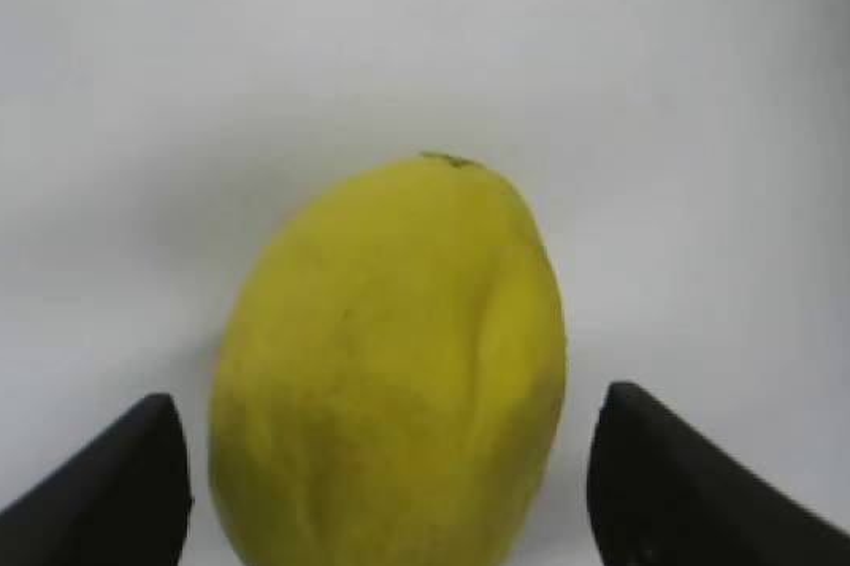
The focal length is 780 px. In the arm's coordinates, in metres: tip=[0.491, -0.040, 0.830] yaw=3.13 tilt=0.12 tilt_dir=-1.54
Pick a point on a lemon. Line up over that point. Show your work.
Lemon: at (390, 393)
Going straight down, the gripper lands at: (393, 456)
Error right in the picture ≈ 0.000 m
Error up in the picture ≈ 0.016 m
Picture right, in the arm's axes = (cos(yaw), sin(yaw)) = (cos(3.13), sin(3.13)) = (-1.000, 0.012)
Picture up, in the arm's axes = (-sin(yaw), cos(yaw)) = (-0.012, -1.000)
Move = error right × picture right + error up × picture up = 0.000 × (-1.000, 0.012) + 0.016 × (-0.012, -1.000) = (0.000, -0.016) m
Target = tip + move = (0.491, -0.040) + (0.000, -0.016) = (0.491, -0.056) m
Length of the move = √(0.000² + (-0.016)²) = 0.016 m
Already lined up (within 0.02 m)? 0.016 < 0.02, so yes
